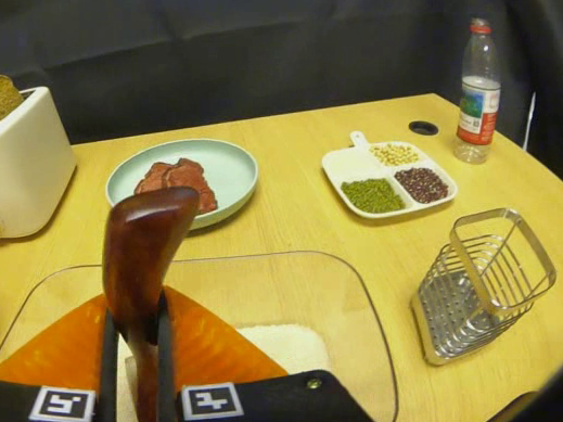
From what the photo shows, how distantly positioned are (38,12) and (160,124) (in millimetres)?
389

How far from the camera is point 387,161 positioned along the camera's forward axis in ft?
1.588

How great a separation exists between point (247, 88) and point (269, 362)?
0.682 metres

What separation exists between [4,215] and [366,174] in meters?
0.464

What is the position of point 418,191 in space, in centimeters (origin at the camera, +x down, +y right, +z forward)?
(-1.8, 17.7, 42.0)

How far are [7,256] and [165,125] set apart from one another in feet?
1.559

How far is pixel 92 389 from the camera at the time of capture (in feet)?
0.244

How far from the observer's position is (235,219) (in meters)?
0.415

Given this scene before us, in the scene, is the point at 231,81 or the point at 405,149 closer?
the point at 405,149

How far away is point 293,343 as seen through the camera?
0.874 feet

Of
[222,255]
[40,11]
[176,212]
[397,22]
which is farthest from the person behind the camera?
[397,22]

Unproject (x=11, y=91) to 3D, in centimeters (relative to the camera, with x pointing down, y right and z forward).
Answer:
(-18.0, -35.8, 34.0)

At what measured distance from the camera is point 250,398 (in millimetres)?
78

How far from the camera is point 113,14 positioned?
0.521m

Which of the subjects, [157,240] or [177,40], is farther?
[177,40]

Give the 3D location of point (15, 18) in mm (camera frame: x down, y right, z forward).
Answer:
(-443, -508, 448)

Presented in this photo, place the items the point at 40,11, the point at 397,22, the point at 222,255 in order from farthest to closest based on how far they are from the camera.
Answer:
the point at 397,22 > the point at 40,11 > the point at 222,255

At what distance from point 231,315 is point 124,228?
218 millimetres

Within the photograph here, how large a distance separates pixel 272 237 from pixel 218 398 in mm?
313

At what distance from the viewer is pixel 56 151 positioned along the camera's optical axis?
42.0 centimetres

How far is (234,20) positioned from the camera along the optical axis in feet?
1.952

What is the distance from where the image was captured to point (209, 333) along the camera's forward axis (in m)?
0.114

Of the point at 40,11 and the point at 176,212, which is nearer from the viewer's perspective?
the point at 176,212
